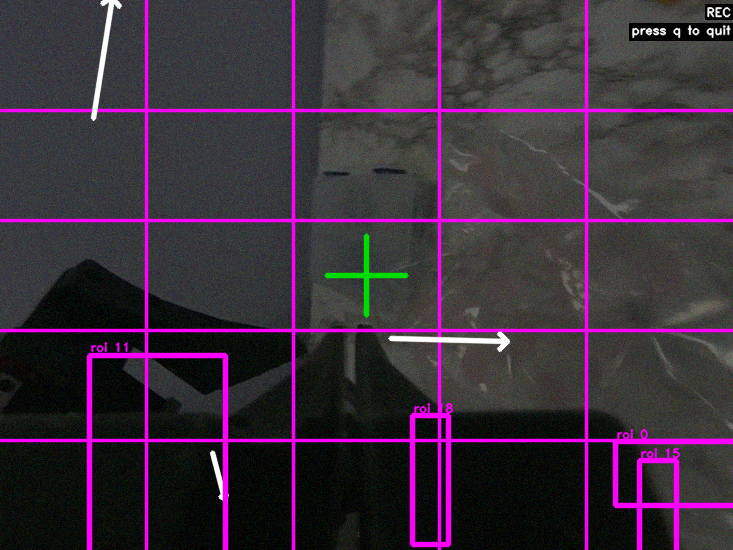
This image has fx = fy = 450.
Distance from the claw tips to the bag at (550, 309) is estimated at 0.228 metres.
